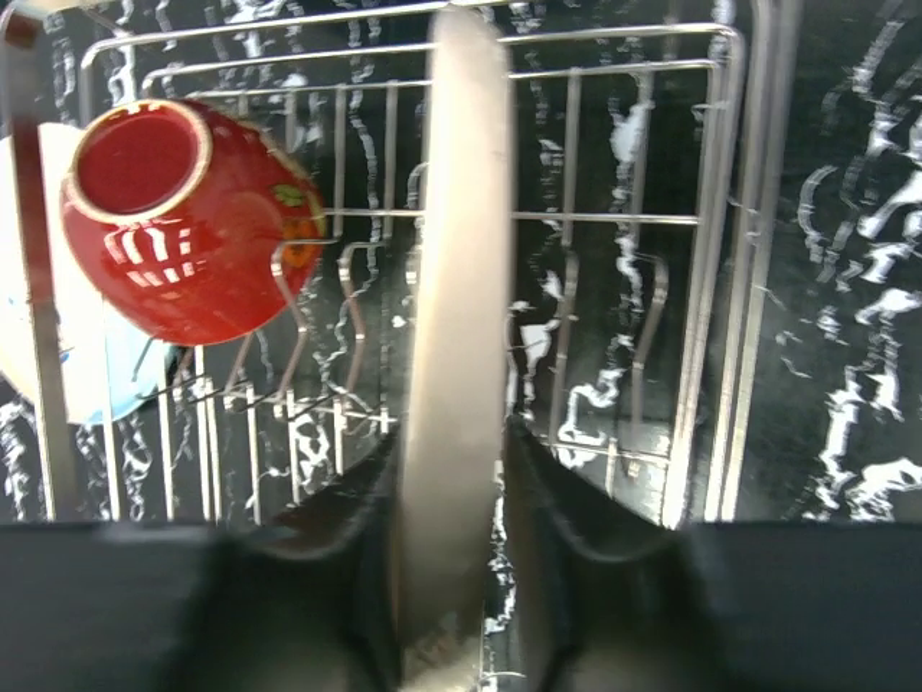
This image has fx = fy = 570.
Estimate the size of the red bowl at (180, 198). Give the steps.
Actual span ≈ 10.0 cm
Edge pixels: (127, 317), (240, 123)
Span in the image = √((240 − 127)² + (317 − 123)²) = 225 px
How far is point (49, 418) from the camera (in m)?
0.278
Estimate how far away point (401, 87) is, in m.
0.299
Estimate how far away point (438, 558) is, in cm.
9.6
